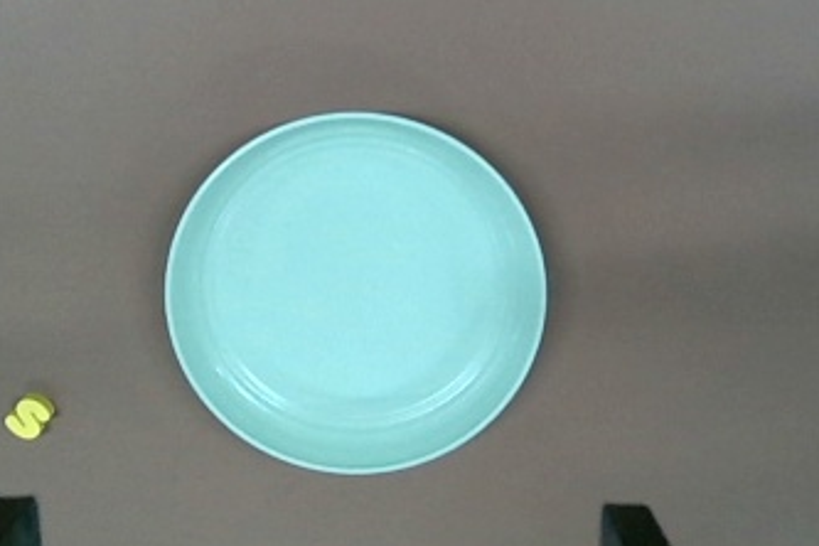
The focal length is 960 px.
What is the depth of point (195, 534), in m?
0.553
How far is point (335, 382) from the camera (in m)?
0.526
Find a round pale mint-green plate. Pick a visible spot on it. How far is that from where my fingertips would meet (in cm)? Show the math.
Where the fingertips would meet: at (329, 525), depth: about 16.4 cm
Round pale mint-green plate: at (355, 261), depth: about 51.2 cm
Forward = object depth - fingertip depth = 51.2 - 16.4 = 34.8 cm
Right of the fingertips: about -0.9 cm
Down from the fingertips: about -1.5 cm
Straight-line distance = sqrt(forward^2 + right^2 + down^2) = sqrt(34.8^2 + (-0.9)^2 + (-1.5)^2) = 34.8 cm
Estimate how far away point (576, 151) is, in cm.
50.0
